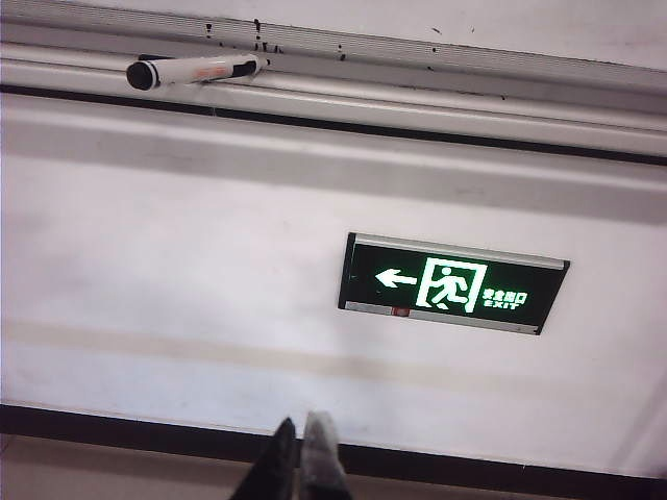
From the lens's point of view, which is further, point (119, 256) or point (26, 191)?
point (119, 256)

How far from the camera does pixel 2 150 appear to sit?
1.693 feet

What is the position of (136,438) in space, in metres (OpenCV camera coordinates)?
(-0.469, 0.433, 1.094)

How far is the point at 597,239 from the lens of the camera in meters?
0.63

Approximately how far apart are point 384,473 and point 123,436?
604mm

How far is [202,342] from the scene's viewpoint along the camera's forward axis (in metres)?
0.74

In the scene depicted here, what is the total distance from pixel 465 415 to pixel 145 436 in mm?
716

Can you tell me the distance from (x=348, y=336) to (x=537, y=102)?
48.1 centimetres

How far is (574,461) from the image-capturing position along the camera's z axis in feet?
3.28

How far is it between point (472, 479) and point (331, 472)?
3.819 feet

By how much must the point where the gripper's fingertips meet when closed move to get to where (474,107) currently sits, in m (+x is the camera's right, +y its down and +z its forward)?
(0.110, -0.151, 0.247)

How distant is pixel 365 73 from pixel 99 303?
0.53 metres

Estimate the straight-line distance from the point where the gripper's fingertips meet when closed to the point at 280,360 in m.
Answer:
0.69

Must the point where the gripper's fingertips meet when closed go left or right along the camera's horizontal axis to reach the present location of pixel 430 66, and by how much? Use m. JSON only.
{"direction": "right", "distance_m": 0.077}

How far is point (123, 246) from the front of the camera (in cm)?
61.1

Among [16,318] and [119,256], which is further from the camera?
[16,318]

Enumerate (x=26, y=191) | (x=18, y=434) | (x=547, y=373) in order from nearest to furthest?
1. (x=26, y=191)
2. (x=547, y=373)
3. (x=18, y=434)

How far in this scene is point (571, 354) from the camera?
0.78 metres

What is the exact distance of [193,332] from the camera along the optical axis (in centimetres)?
72.8

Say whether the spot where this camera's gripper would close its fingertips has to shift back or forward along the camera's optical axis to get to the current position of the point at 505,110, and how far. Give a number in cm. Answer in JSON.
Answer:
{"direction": "forward", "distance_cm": 24.4}

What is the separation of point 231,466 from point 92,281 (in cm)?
65.3

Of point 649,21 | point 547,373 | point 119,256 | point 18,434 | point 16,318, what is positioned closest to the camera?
point 649,21

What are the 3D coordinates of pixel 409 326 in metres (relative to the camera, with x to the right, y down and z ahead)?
(0.107, 0.120, 0.738)

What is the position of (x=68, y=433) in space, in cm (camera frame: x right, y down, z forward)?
(-62.5, 42.4, 109.5)

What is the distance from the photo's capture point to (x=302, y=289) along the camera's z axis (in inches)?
26.53

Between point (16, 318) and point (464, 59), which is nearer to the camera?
point (464, 59)

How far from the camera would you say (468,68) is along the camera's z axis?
355 millimetres
